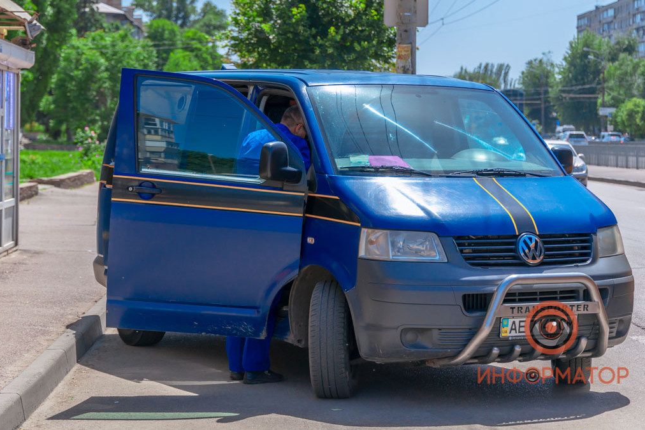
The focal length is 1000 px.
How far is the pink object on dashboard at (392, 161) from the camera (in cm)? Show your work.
Edges: (368, 161), (408, 163)
Actual span ≈ 23.4 cm
Span in the image = sqrt((408 - 368)^2 + (163 - 161)^2) = 40 px
Depth = focal length * actual span / span in the image = 1000 * 23.4 / 40 = 585.0 cm
